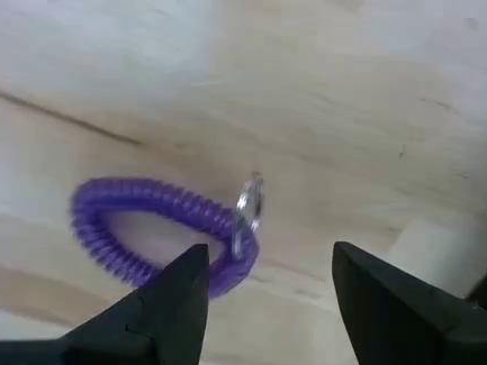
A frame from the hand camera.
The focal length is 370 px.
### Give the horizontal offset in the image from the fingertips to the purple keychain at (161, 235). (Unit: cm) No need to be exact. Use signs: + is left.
4

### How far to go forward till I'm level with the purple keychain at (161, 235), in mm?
10

